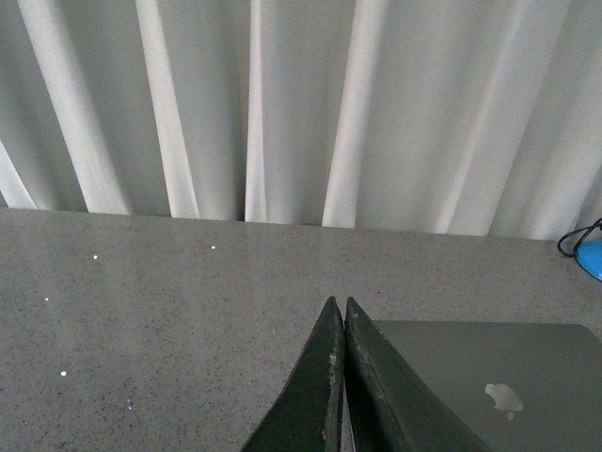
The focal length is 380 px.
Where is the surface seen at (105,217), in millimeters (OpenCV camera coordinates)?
(-333, -23, 637)

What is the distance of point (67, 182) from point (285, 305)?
1.531 feet

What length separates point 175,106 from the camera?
51.2cm

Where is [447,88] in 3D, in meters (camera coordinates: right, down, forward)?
(0.211, -0.206, 0.537)

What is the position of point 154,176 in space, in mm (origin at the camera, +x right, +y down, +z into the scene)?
(-247, -93, 634)

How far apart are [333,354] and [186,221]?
59.4 centimetres

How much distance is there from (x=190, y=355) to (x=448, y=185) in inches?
18.21

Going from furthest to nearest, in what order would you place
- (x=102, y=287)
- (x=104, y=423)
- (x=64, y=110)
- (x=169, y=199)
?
(x=169, y=199), (x=64, y=110), (x=102, y=287), (x=104, y=423)

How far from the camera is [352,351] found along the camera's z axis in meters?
0.080

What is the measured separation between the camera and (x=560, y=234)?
640 millimetres

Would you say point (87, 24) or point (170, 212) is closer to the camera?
point (87, 24)

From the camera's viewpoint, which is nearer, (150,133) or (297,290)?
(297,290)

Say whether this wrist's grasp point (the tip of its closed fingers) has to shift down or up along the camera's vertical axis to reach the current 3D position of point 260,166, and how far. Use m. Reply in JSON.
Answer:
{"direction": "up", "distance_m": 0.119}

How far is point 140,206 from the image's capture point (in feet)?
2.182

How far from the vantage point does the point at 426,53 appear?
51.2 cm

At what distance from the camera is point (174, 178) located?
0.591 metres

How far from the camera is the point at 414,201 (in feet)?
2.111

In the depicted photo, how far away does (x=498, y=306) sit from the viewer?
494 mm

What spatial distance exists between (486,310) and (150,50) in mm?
550

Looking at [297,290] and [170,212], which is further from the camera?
[170,212]

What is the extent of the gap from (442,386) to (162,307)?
330 mm

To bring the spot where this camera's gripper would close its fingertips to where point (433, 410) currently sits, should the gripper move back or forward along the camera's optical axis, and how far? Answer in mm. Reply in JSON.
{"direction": "back", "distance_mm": 39}

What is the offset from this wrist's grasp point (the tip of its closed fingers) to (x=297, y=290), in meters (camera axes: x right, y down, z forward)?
(-0.013, 0.057, 0.397)

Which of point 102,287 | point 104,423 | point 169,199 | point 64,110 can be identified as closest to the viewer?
point 104,423

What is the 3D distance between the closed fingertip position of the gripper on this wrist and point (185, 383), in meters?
0.325

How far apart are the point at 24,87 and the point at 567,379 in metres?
0.808

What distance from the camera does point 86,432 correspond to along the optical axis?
0.326 metres
